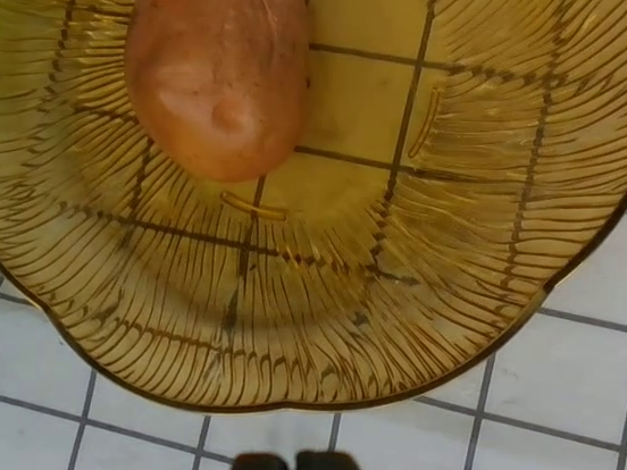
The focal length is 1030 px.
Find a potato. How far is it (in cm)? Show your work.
Position in the image: (218, 24)
Edge pixels: (126, 38), (307, 46)
Span in pixels = sqrt((307 - 126)^2 + (46 - 38)^2) = 181 px
Real span: about 6.2 cm
Distance from the camera = focal length * real span / span in pixels = 1030 * 6.2 / 181 = 35.3 cm
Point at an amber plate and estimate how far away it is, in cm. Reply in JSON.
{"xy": [314, 287], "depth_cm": 38.1}
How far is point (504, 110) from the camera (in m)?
0.37
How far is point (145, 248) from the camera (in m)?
0.40
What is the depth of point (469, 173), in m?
0.37
